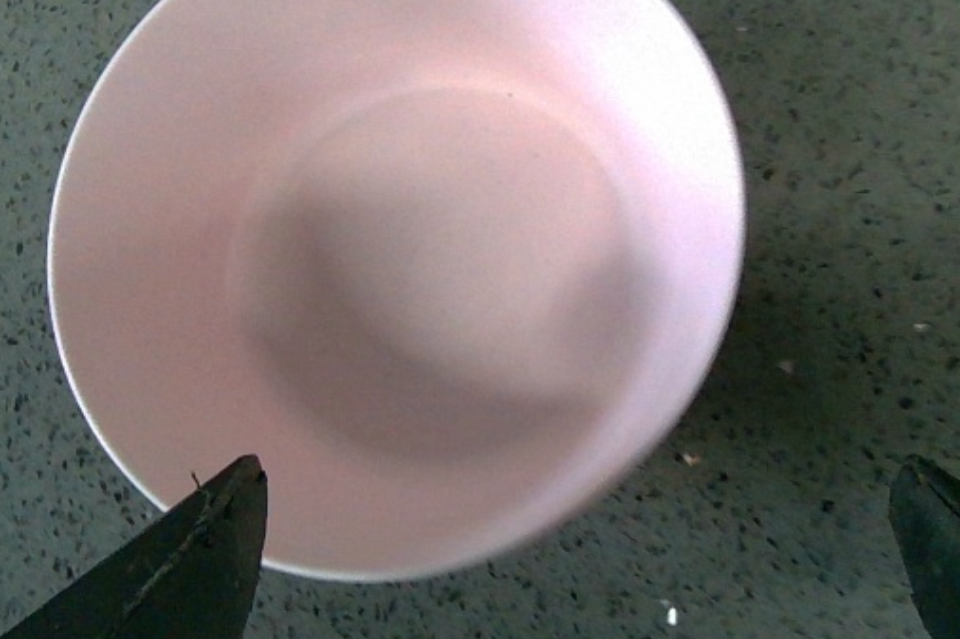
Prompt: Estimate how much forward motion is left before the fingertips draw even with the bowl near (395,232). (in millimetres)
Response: 78 millimetres along the approach axis.

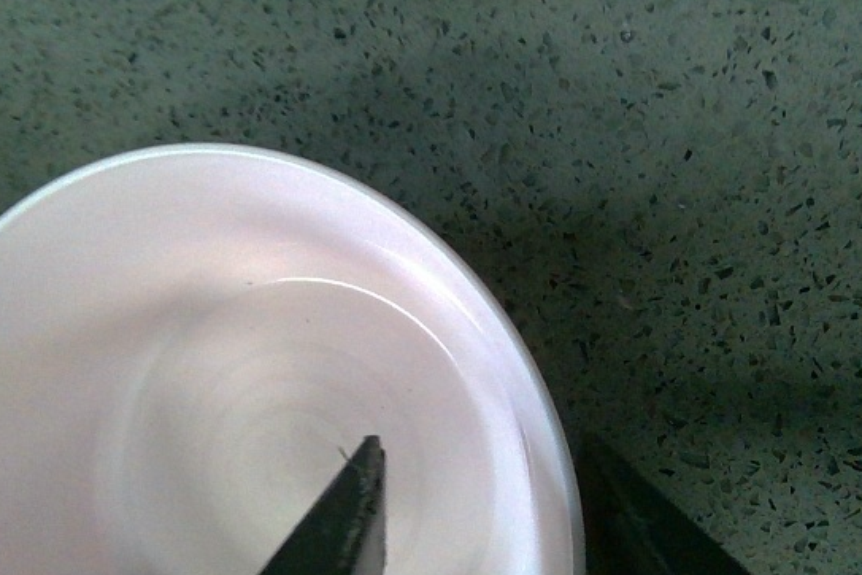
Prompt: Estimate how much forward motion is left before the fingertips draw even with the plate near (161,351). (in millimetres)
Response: 39 millimetres along the approach axis.

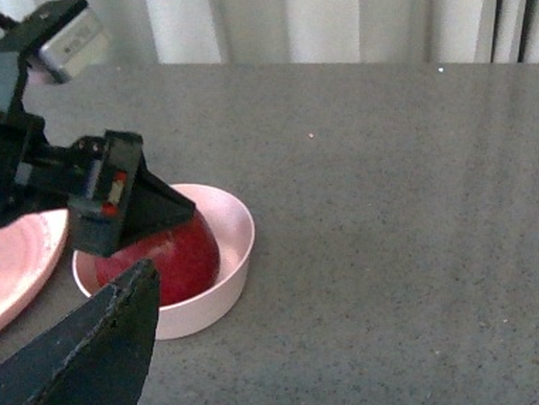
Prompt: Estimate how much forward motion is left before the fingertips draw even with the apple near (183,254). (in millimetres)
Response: 198 millimetres along the approach axis.

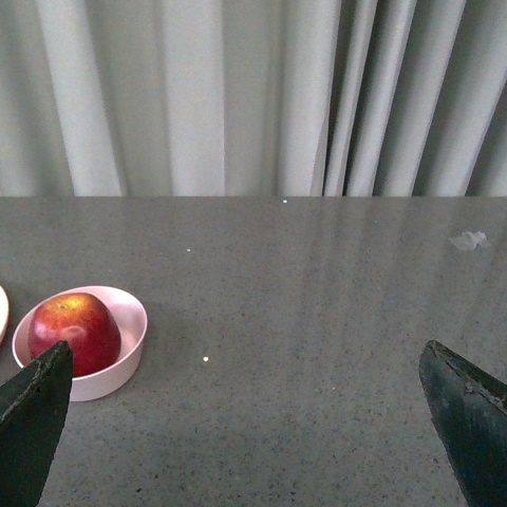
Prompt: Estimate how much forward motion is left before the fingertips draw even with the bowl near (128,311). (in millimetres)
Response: 263 millimetres along the approach axis.

